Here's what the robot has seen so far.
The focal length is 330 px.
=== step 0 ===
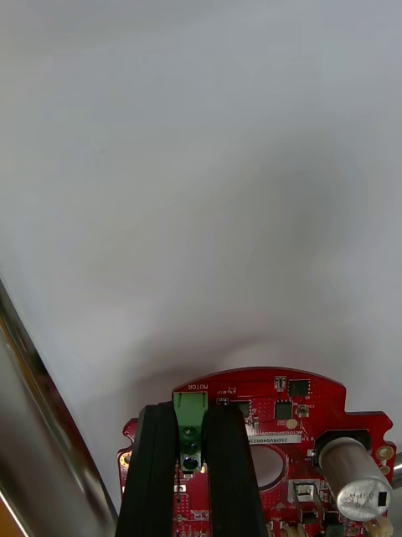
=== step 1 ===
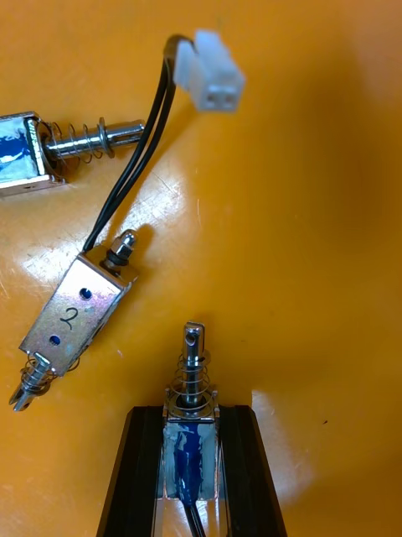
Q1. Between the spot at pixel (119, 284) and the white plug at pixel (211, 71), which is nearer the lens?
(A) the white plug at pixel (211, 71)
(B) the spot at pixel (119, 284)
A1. (A)

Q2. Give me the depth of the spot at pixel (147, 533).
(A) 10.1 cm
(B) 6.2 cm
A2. (B)

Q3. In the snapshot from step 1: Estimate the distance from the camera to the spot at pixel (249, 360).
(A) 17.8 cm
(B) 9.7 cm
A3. (B)

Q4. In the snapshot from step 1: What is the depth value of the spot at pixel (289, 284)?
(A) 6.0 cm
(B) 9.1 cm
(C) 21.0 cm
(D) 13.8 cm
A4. (B)

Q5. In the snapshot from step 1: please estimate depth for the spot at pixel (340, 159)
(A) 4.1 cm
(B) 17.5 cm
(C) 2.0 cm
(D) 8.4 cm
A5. (D)

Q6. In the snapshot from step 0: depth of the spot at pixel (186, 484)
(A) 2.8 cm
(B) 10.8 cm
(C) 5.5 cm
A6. (B)

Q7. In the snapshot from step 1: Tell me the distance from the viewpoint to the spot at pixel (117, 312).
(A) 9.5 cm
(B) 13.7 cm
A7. (A)

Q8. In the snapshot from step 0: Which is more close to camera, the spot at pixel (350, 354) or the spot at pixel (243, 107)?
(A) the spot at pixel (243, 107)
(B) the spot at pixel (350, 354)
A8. (A)

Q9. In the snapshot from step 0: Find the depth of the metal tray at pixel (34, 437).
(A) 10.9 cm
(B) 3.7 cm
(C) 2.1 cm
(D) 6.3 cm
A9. (A)

